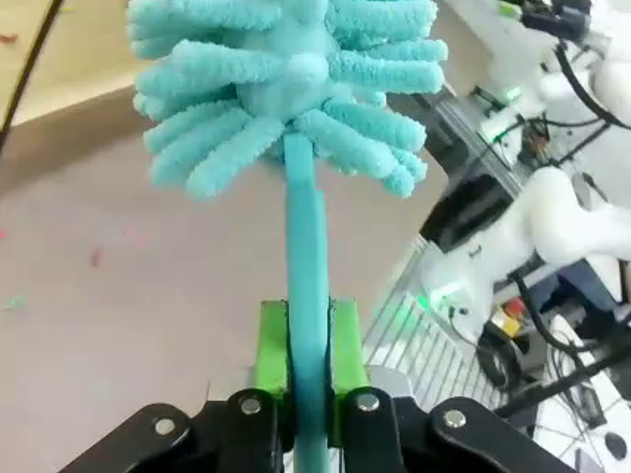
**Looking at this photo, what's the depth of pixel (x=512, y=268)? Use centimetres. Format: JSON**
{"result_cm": 112.3}

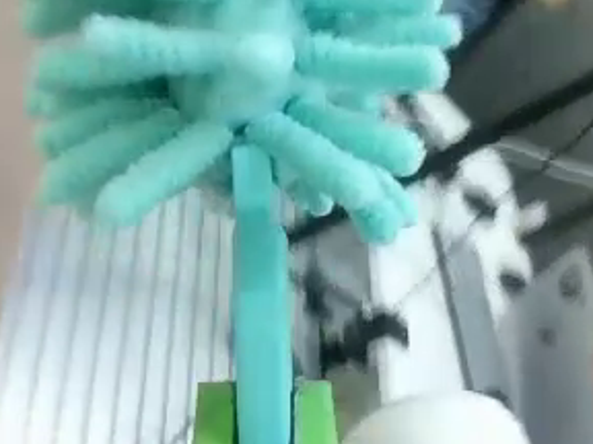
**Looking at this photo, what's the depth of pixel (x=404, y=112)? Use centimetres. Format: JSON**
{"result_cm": 125.2}

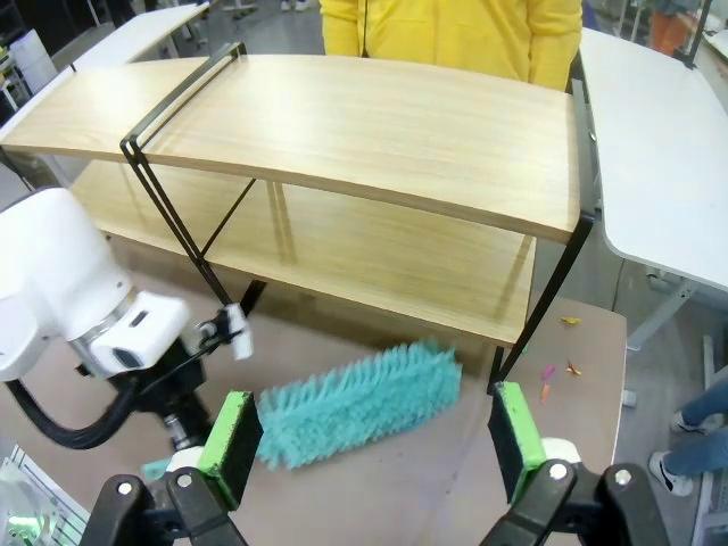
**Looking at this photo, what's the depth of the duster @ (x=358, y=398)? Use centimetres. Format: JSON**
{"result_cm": 48.3}

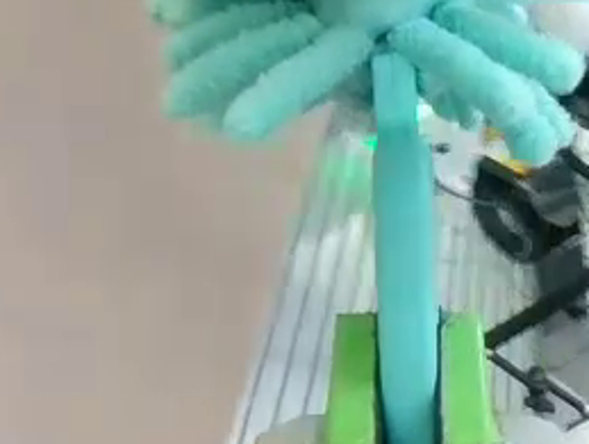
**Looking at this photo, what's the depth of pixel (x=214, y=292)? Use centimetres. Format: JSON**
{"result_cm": 64.2}

